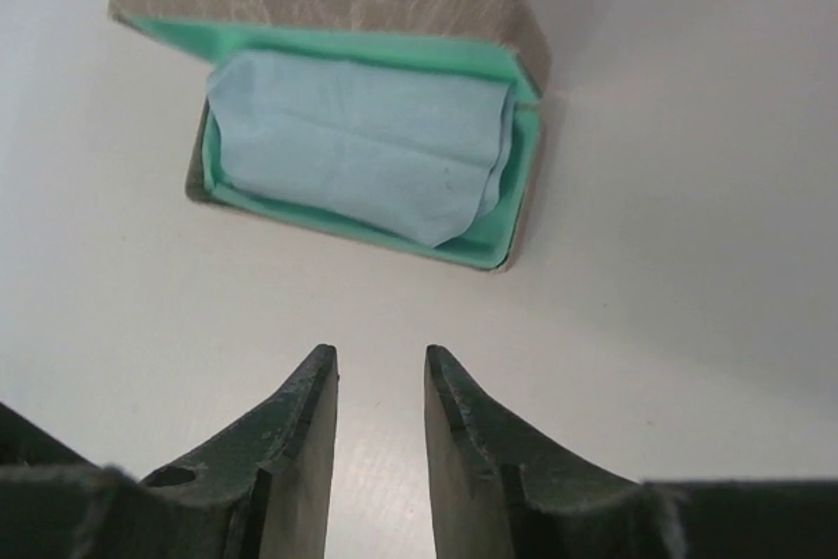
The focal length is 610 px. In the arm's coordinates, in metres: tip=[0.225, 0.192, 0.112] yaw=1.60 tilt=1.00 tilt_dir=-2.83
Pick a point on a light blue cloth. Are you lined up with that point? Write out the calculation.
Light blue cloth: pixel (367, 142)
Spot straight below the gripper: (484, 339)
Gap right in the picture ≈ -0.049 m
Gap up in the picture ≈ 0.084 m
Picture right, in the arm's axes = (cos(yaw), sin(yaw)) = (cos(1.60), sin(1.60)) = (-0.029, 1.000)
Picture up, in the arm's axes = (-sin(yaw), cos(yaw)) = (-1.000, -0.029)
Move = gap right × picture right + gap up × picture up = -0.049 × (-0.029, 1.000) + 0.084 × (-1.000, -0.029) = (-0.083, -0.051) m
New position = tip + move = (0.225, 0.192) + (-0.083, -0.051) = (0.142, 0.141) m
Length of the move = √((-0.083)² + (-0.051)²) = 0.097 m
Lined up (within 0.02 m)? 0.097 ≥ 0.02, so no
